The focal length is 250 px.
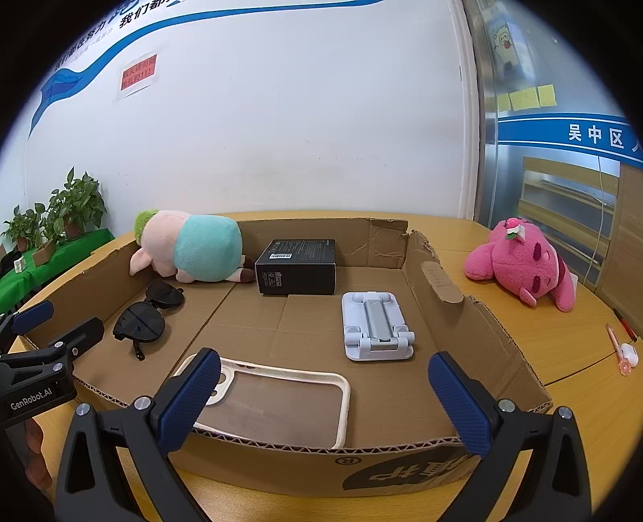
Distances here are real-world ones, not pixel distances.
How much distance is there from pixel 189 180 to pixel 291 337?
2.934 feet

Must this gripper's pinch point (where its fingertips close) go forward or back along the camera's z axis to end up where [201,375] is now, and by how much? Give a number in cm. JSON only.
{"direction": "back", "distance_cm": 4.3}

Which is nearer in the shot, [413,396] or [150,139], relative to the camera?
[413,396]

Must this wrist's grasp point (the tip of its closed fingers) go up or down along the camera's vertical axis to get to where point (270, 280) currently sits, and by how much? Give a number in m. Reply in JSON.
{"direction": "up", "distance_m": 0.033}

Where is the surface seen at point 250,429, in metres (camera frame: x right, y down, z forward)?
(-0.053, 0.110, 0.149)

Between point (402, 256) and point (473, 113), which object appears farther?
point (473, 113)

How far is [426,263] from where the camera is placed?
249 millimetres

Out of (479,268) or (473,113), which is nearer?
(479,268)

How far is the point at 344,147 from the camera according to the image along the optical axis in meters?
0.78

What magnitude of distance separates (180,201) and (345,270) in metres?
0.85

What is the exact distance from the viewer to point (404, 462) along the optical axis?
0.07m

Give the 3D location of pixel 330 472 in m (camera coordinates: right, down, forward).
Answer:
(0.003, 0.081, 0.079)

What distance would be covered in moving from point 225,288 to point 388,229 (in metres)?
0.26

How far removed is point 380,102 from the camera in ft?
2.28

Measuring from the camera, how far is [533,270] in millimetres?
270

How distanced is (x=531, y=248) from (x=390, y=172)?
2.105 feet

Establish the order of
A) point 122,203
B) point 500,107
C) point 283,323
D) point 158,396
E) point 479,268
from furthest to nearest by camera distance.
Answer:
point 122,203 > point 500,107 > point 479,268 > point 283,323 > point 158,396

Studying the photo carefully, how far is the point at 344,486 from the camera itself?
92 millimetres

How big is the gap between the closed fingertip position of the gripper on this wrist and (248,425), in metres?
0.09

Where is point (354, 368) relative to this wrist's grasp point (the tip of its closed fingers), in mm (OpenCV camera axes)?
(27, 44, 79)

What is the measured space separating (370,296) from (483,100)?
99.1cm

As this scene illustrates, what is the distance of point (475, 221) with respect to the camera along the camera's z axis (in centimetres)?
84.1

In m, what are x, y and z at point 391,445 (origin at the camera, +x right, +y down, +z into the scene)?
(0.048, 0.117, 0.138)

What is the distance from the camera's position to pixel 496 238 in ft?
1.37

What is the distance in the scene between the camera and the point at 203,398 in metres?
0.08

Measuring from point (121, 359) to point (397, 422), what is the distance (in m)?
0.28

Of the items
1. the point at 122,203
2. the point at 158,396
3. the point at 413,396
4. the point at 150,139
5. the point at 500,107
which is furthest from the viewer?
the point at 122,203
